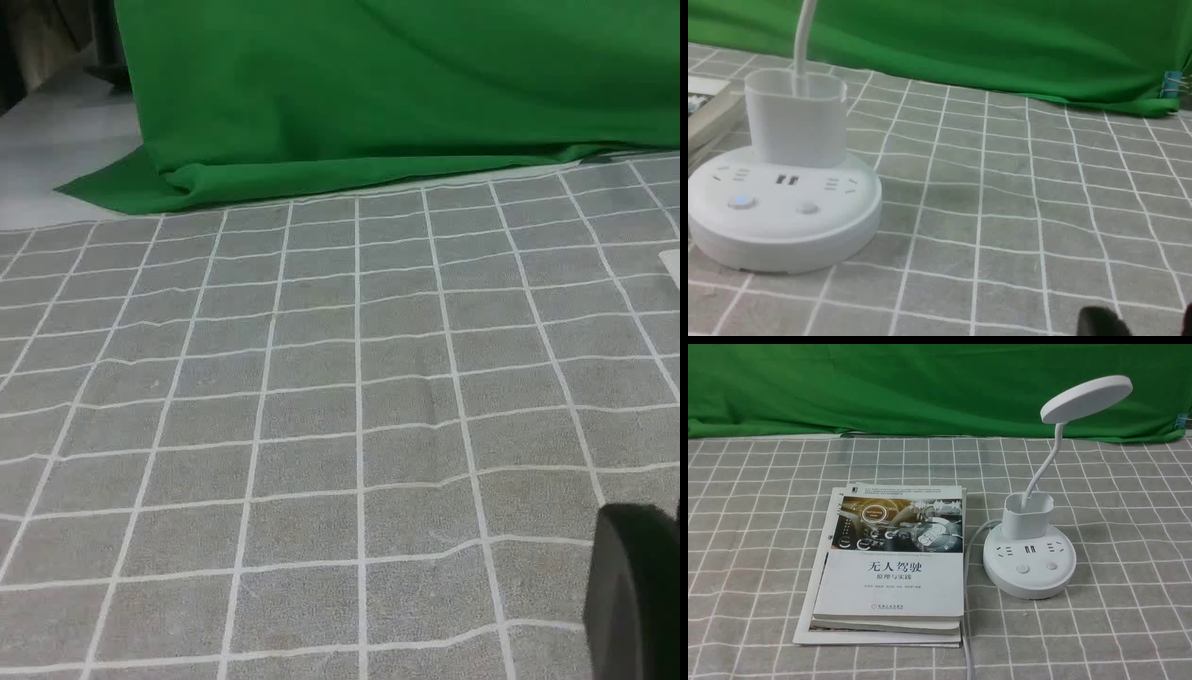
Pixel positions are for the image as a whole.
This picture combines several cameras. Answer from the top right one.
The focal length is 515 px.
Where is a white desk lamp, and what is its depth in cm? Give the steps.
Position in the image: (784, 216)
Edges: (694, 171), (845, 120)
Size in pixels = sqrt((845 - 694)**2 + (171 - 120)**2) = 159 px
True size ~ 11.4 cm
Depth = focal length * true size / size in pixels = 515 * 11.4 / 159 = 36.9 cm
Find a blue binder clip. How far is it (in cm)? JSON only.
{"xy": [1176, 85], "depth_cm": 65.9}
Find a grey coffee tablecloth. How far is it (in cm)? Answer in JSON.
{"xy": [985, 250], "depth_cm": 39.5}
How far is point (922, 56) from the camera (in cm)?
67.2
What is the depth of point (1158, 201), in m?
0.494
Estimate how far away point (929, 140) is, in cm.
53.2
